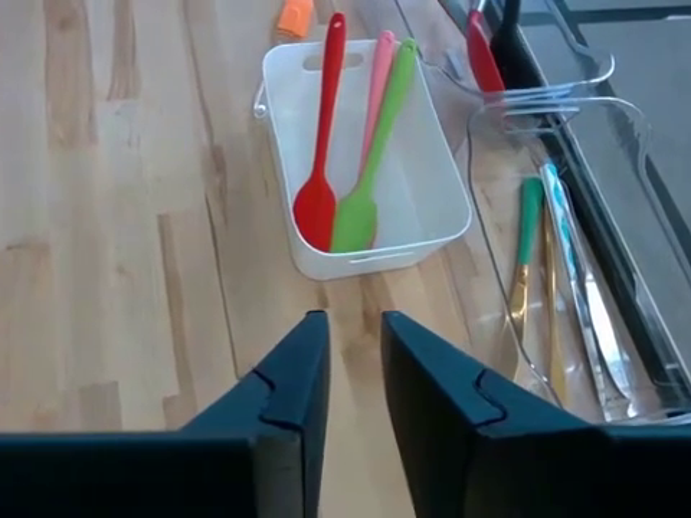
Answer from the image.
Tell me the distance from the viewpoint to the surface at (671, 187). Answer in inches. 66.3 in.
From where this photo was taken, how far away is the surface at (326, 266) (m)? 0.370 m.
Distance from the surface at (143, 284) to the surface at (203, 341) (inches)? 2.8 in.
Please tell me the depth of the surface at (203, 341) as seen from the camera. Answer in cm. 37.1 cm.
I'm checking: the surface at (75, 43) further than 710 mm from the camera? No.
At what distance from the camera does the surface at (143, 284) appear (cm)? 37.8 cm.
